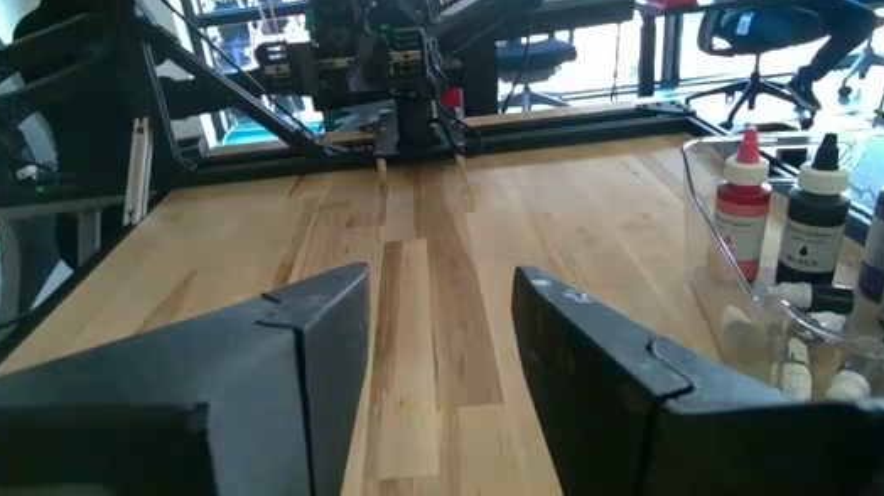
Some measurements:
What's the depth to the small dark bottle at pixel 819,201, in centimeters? Somewhere near 36.3 cm.
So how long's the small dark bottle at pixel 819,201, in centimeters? 10.6 cm, roughly.
